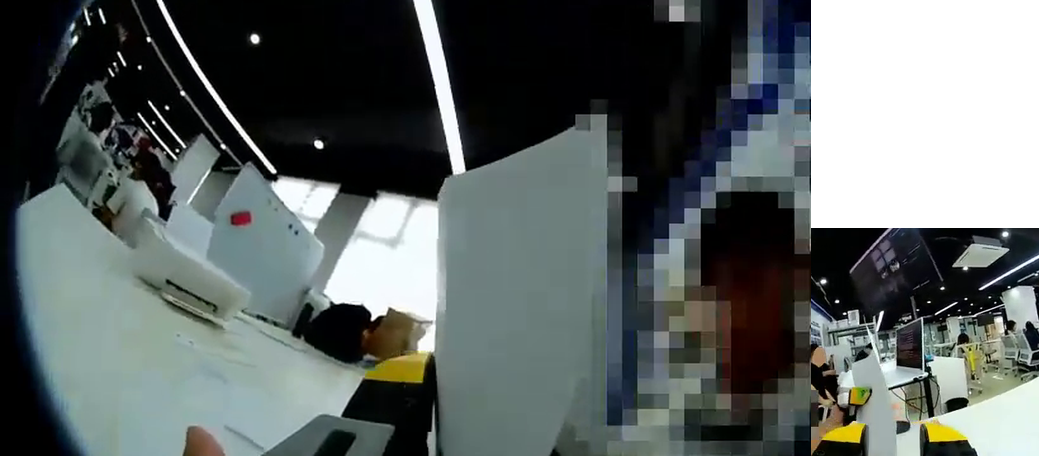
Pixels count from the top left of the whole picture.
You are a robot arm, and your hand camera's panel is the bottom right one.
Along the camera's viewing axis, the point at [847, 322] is 4.58 m out.
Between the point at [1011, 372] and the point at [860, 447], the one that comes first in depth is the point at [860, 447].
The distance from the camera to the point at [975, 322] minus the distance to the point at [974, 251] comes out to 2.56 m.
